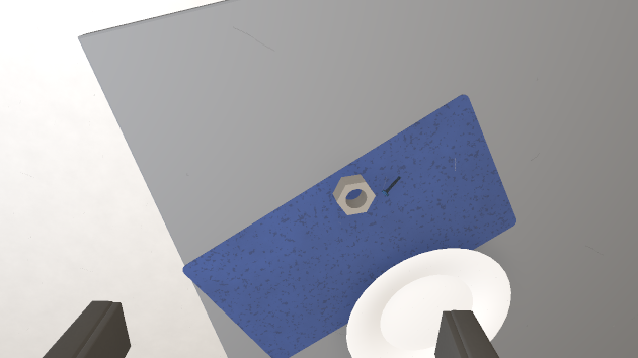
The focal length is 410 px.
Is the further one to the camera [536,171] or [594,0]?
[536,171]

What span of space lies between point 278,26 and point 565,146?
1.232ft

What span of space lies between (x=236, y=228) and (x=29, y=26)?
0.970 metres

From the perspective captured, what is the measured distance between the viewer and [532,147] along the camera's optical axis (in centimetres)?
49.4

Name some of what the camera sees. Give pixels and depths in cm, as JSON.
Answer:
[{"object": "plate", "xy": [419, 301], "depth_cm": 56.4}, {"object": "bolt", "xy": [391, 186], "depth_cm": 47.1}, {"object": "nut", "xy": [359, 201], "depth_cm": 46.7}]

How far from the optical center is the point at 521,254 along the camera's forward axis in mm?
569

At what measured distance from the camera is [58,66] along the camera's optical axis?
3.583ft

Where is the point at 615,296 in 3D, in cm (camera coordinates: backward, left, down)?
(-65.0, -47.1, 18.8)

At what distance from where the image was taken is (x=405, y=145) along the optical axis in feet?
1.503

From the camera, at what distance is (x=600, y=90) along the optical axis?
0.477 m

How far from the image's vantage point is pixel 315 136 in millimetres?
434

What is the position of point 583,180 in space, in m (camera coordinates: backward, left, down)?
(-0.532, -0.345, 0.002)

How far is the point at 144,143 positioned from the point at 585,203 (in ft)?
1.823

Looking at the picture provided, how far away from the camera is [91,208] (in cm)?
128.1

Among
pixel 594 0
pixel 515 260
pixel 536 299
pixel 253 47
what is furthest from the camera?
pixel 536 299

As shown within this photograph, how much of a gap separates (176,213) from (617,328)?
2.401 feet

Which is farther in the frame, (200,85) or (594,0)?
(594,0)

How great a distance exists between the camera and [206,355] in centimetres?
163.5
